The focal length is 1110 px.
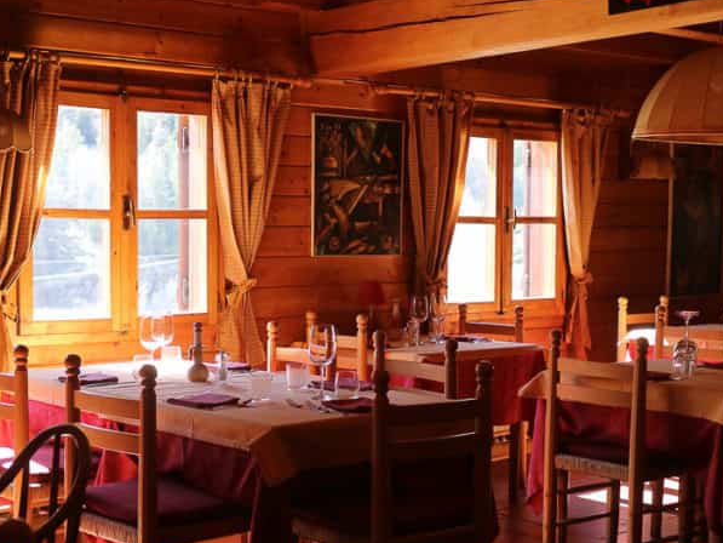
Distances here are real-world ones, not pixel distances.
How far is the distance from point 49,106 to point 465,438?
2958mm

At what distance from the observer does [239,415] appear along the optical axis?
3420mm

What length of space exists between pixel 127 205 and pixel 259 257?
0.91 metres

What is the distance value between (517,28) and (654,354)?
2.35m

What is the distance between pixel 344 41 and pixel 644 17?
1.94 m

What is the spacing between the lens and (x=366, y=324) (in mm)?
5977

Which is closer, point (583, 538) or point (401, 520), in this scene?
point (401, 520)

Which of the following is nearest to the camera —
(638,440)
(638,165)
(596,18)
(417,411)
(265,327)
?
(417,411)

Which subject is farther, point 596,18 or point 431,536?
point 596,18

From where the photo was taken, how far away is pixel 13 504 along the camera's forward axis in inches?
138

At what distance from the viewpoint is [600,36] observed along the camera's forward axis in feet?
16.8

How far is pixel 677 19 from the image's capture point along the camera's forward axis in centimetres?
476

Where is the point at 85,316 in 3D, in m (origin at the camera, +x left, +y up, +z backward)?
(1.41, -0.23, -5.60)

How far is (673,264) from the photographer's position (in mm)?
8723

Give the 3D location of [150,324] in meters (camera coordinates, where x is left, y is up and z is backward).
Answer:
(0.87, -0.22, -4.54)

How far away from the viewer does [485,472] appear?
339 centimetres

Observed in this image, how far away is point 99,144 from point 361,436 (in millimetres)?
2863

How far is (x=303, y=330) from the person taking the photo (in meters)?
6.54

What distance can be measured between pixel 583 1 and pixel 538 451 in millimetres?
1992

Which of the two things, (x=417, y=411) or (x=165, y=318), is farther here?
(x=165, y=318)

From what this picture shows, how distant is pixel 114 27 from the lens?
221 inches

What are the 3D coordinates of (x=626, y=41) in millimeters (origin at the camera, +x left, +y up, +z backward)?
(-1756, 1526, -7667)

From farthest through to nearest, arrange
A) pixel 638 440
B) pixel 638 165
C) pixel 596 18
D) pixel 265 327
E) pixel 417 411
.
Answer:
pixel 638 165
pixel 265 327
pixel 596 18
pixel 638 440
pixel 417 411
